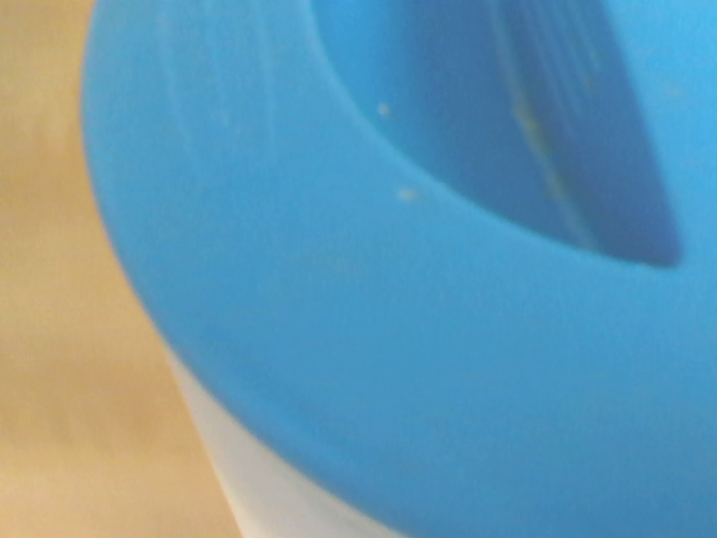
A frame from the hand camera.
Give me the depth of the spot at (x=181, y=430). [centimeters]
39.8 centimeters from the camera.
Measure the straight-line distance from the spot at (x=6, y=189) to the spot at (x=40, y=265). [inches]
1.5 inches or so.
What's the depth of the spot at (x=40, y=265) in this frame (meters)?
About 0.426 meters from the camera.
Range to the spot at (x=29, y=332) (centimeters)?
Estimated at 41.3 centimeters.
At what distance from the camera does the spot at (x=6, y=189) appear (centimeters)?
Looks like 44.0 centimeters.
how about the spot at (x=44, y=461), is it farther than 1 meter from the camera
no
